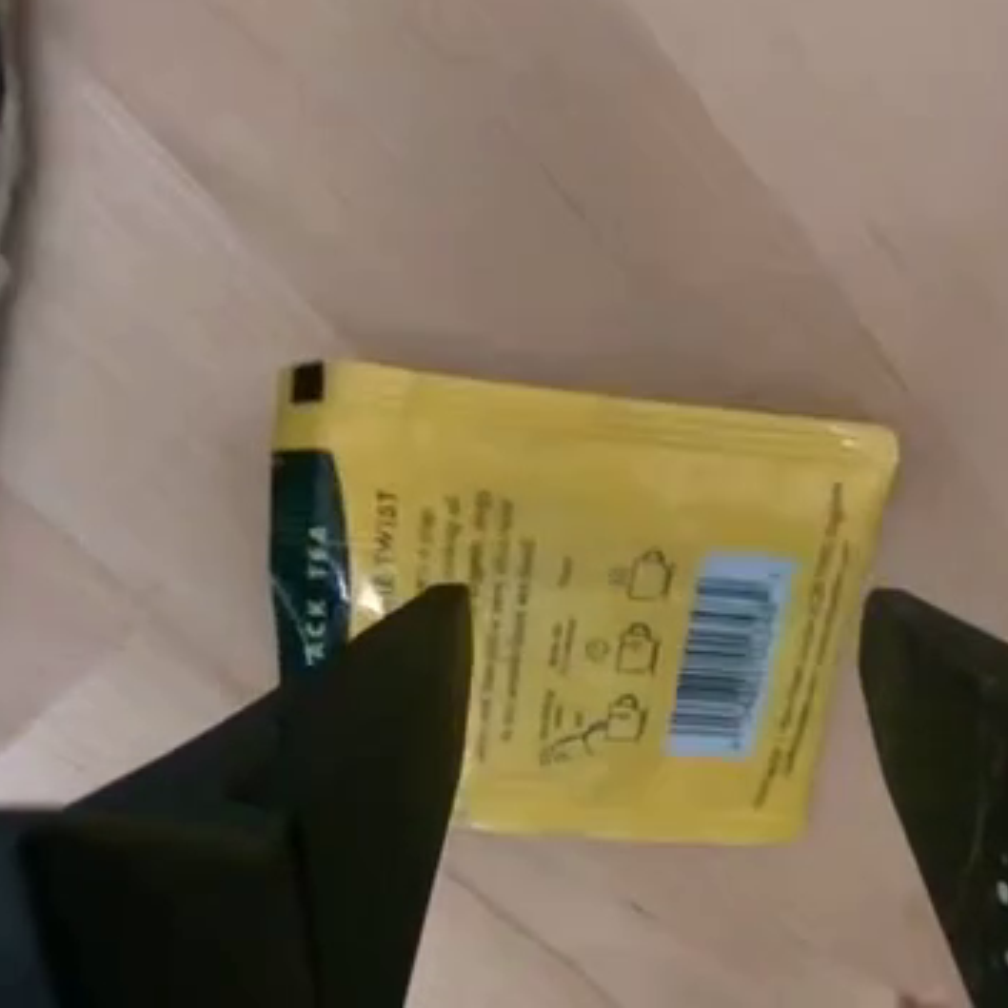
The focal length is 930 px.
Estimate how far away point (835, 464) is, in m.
0.12
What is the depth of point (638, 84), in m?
0.10
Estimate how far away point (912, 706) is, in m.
0.09
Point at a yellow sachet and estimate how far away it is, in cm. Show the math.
Position in the image: (652, 532)
Endpoints: (272, 578), (841, 646)
Size in the image = √((841 - 272)² + (646 - 578)²) = 573 px
Real size ≈ 7.5 cm
Distance = focal length × real size / size in the image = 930 × 7.5 / 573 = 12.2 cm
